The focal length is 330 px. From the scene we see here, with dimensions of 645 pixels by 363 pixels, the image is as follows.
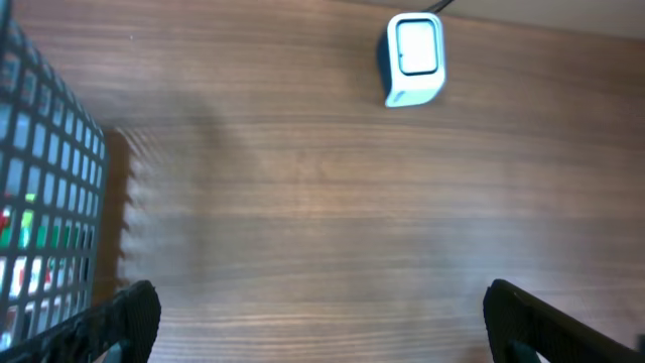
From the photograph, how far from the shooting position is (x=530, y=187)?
576mm

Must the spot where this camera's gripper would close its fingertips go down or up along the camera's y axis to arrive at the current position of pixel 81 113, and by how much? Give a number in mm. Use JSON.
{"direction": "up", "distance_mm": 108}

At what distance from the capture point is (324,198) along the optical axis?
0.50 meters

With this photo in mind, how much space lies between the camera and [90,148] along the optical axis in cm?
36.6

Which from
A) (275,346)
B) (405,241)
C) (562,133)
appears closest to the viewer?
(275,346)

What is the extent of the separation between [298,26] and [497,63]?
0.38 m

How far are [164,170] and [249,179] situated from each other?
0.387 ft

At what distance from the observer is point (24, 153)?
0.24 meters

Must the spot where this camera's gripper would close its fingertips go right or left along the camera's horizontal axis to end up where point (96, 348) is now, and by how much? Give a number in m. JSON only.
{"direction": "left", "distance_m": 0.049}

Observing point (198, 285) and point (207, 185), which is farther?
point (207, 185)

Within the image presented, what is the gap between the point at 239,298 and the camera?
445 mm

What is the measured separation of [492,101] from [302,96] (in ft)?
1.15

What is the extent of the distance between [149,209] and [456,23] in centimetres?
62.0

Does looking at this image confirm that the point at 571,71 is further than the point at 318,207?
Yes

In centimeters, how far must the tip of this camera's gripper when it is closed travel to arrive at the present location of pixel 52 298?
32.4

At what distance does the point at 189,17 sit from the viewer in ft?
1.69

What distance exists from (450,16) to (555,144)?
1.022 ft

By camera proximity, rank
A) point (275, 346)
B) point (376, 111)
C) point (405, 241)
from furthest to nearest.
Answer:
point (376, 111) → point (405, 241) → point (275, 346)

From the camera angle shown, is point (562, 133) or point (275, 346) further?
point (562, 133)

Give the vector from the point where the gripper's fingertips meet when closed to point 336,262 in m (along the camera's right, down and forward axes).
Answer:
(0.019, 0.084, 0.386)

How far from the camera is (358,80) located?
550mm

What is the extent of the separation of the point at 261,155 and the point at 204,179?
0.293ft

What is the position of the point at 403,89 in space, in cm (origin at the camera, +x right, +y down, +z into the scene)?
(12.2, -14.2, 49.8)

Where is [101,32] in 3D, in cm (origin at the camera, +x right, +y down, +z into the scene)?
(-33.1, -22.3, 48.2)

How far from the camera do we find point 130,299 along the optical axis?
0.08m

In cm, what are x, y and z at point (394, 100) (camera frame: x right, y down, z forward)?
(11.5, -13.3, 52.9)

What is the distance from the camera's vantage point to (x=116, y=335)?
0.08m
